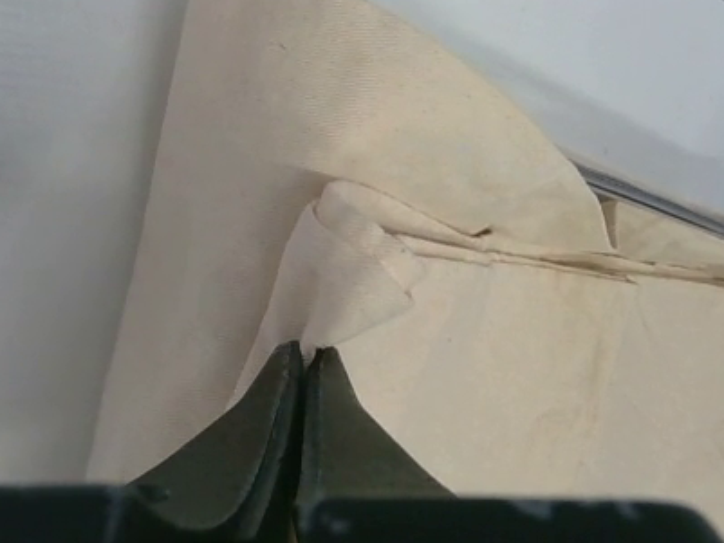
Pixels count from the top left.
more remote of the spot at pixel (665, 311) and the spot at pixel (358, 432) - the spot at pixel (665, 311)
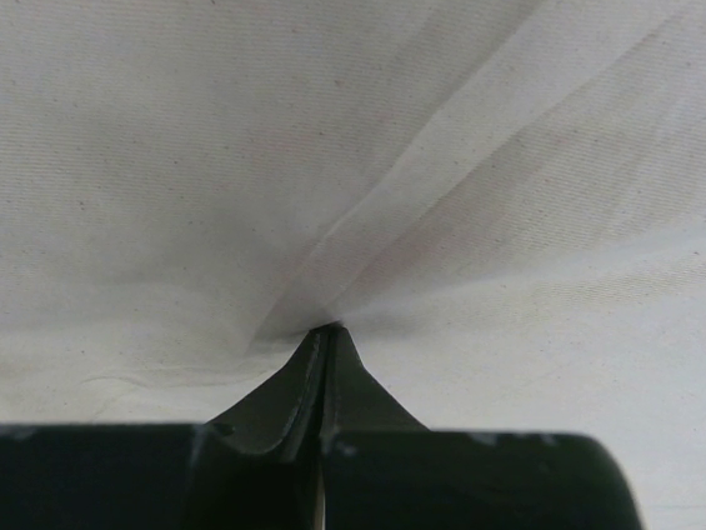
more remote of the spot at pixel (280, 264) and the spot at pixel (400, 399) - the spot at pixel (400, 399)
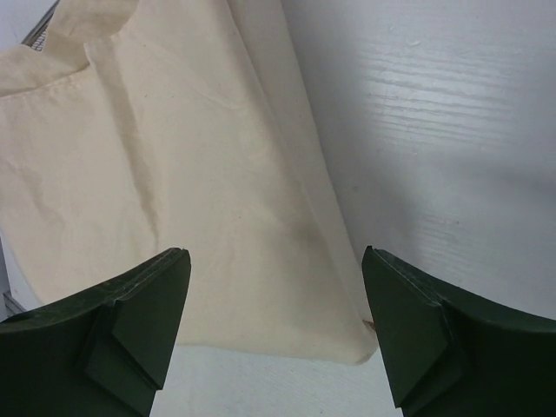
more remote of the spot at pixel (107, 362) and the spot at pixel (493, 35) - the spot at pixel (493, 35)
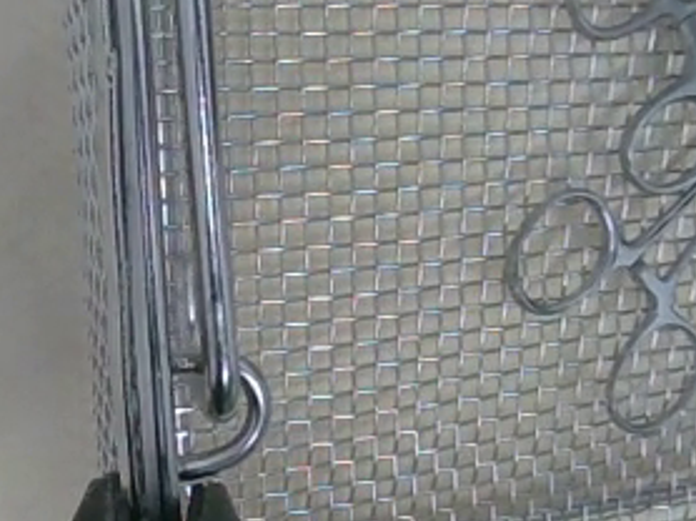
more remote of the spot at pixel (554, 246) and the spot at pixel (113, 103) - the spot at pixel (554, 246)
